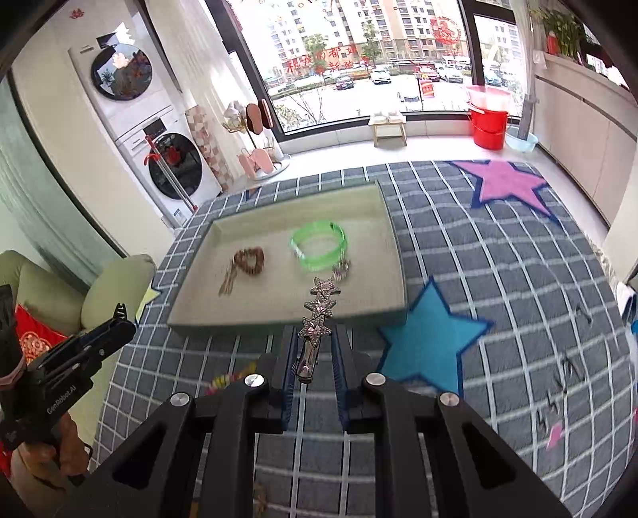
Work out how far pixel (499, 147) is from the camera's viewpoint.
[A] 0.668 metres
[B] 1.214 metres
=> B
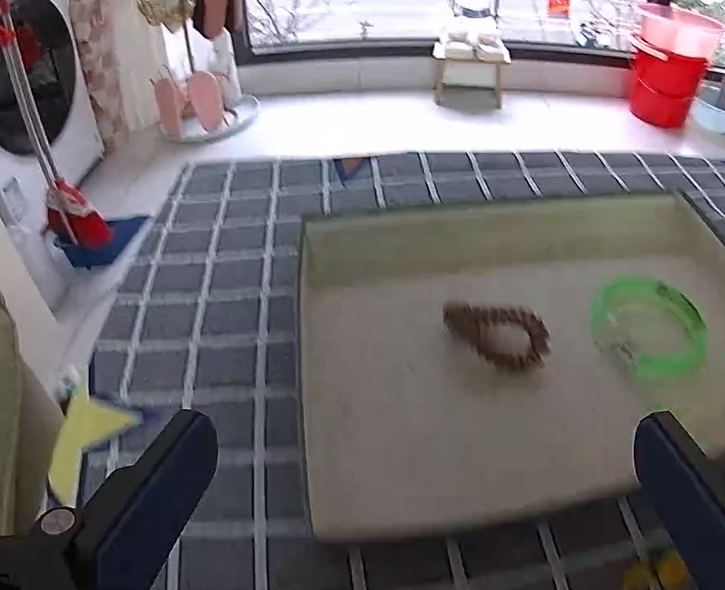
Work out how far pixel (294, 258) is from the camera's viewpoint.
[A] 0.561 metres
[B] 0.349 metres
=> B
